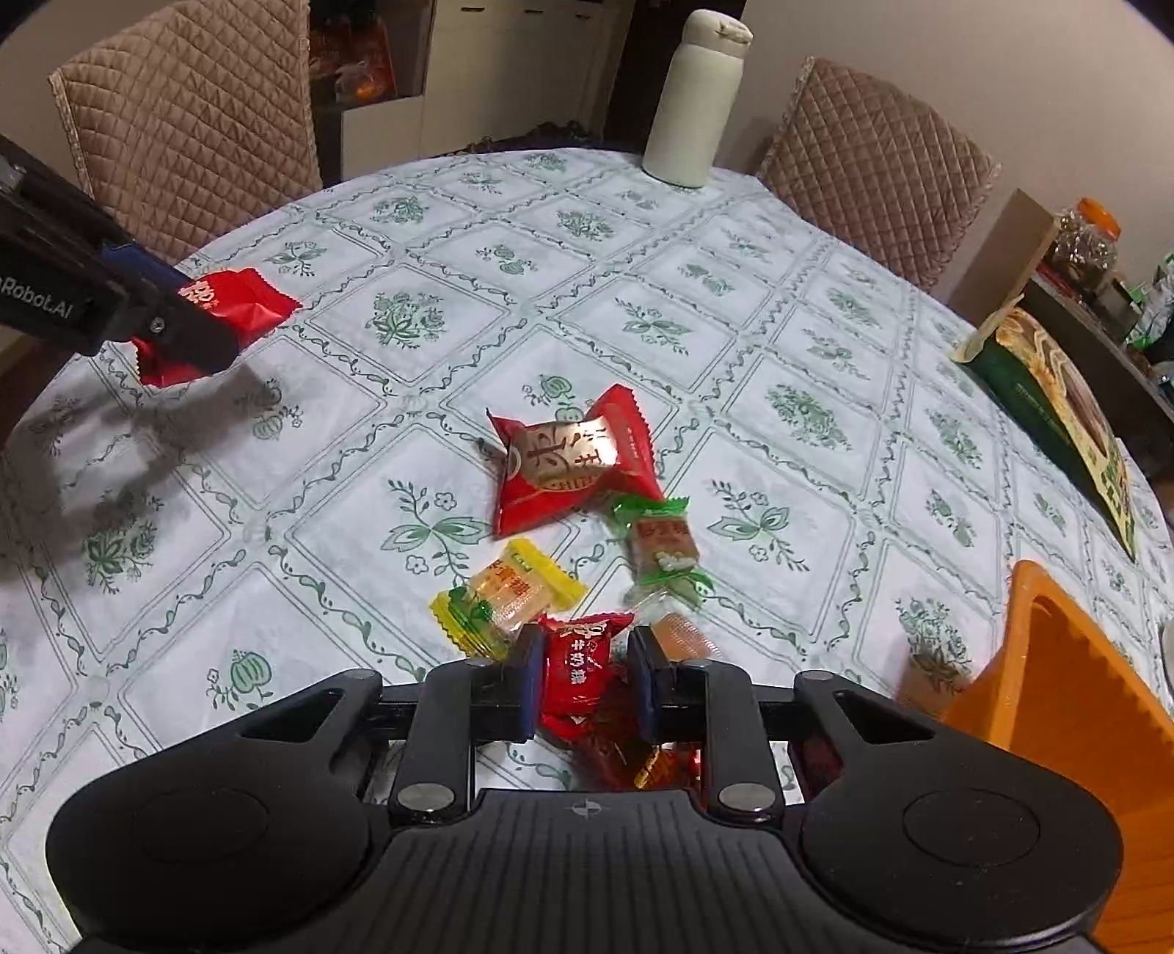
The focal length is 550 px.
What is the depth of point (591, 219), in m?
0.368
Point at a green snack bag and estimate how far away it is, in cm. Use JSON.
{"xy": [666, 555], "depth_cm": 18.7}
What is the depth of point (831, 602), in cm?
20.6
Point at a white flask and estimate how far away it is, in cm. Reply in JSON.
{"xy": [703, 81], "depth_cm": 37.1}
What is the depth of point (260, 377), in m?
0.218
